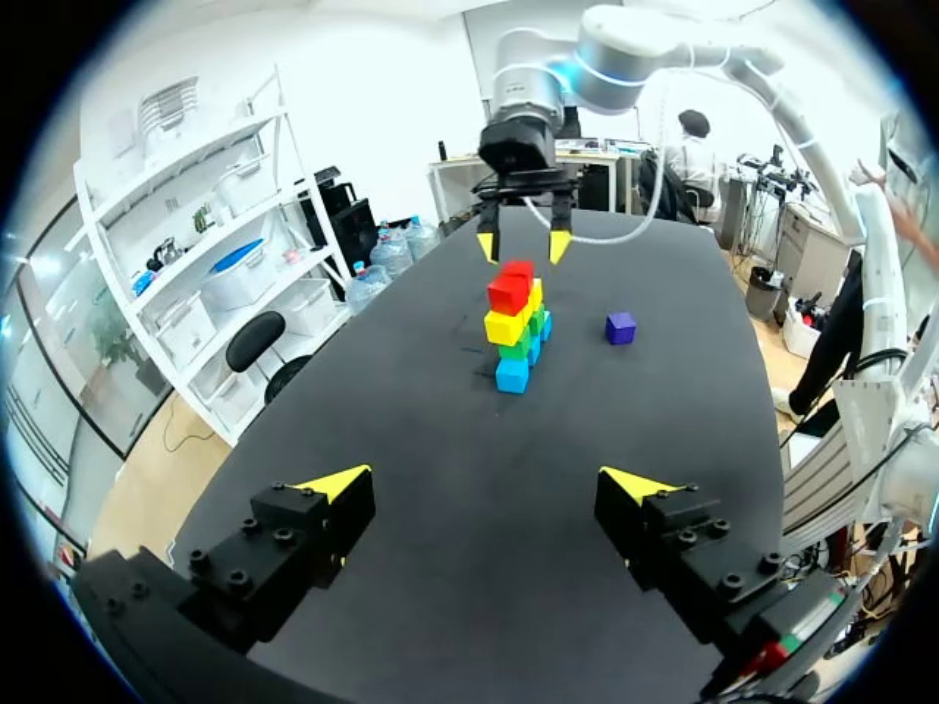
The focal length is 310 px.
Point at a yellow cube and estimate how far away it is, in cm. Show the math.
Position in the image: (503, 329)
Edges: (486, 329), (524, 327)
Size in pixels = sqrt((524 - 486)^2 + (329 - 327)^2) = 38 px
True size: about 4.1 cm
Depth = focal length * true size / size in pixels = 310 * 4.1 / 38 = 33.4 cm
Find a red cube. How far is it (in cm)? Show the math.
Position in the image: (506, 292)
Edges: (487, 294), (527, 294)
Size in pixels = 527 - 487 = 40 px
True size: about 4.1 cm
Depth = focal length * true size / size in pixels = 310 * 4.1 / 40 = 31.8 cm
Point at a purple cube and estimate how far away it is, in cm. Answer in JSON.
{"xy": [621, 323], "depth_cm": 37.2}
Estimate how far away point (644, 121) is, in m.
1.902
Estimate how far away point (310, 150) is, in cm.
157.2
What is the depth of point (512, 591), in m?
0.200
